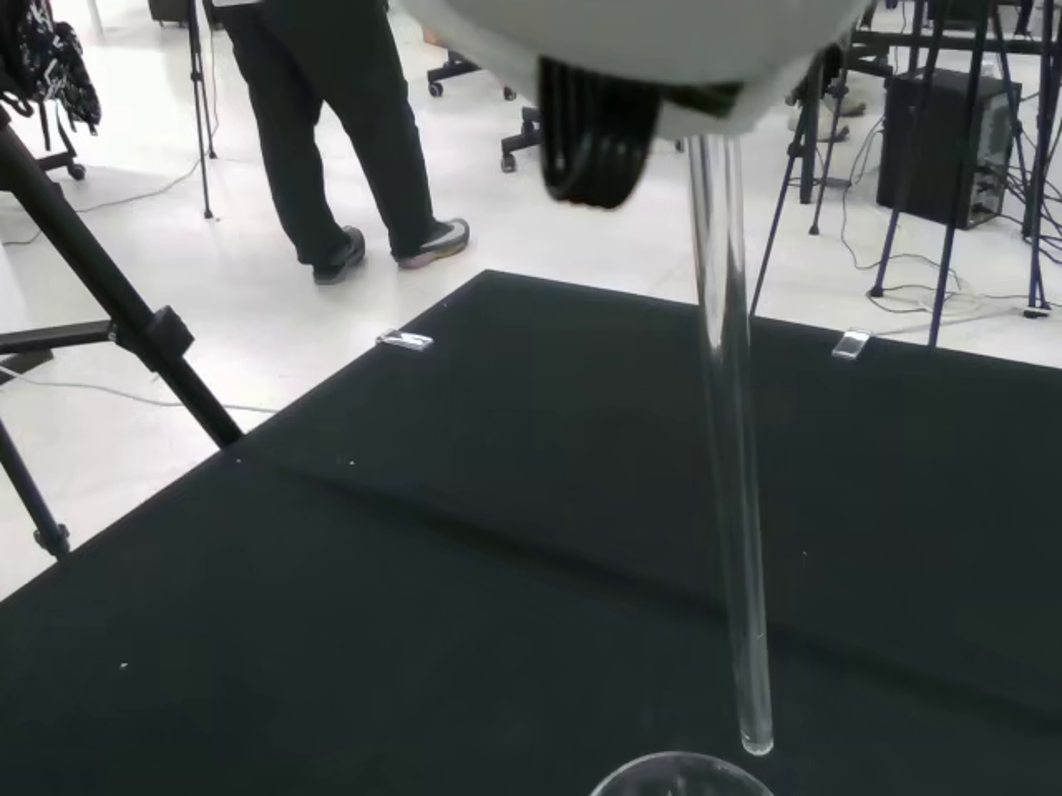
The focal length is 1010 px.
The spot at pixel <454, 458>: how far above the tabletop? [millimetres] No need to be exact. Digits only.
0
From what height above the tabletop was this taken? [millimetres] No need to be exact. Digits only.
377
